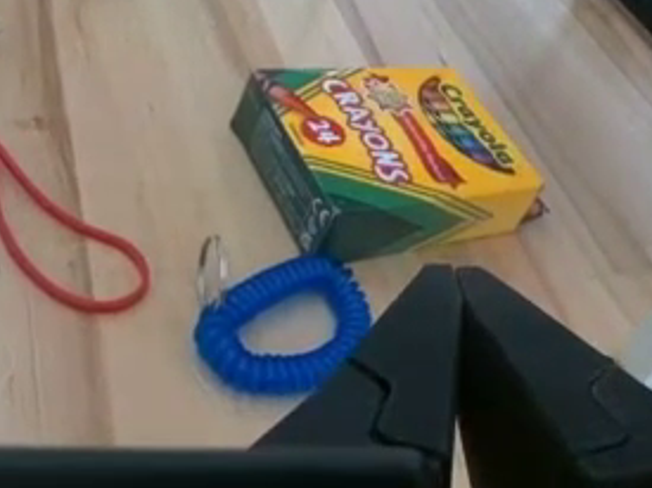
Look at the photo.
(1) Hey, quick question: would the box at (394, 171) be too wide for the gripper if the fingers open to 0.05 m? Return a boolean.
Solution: True
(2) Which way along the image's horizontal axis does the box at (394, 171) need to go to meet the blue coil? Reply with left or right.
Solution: Left.
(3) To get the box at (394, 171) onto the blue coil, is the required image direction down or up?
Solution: Down.
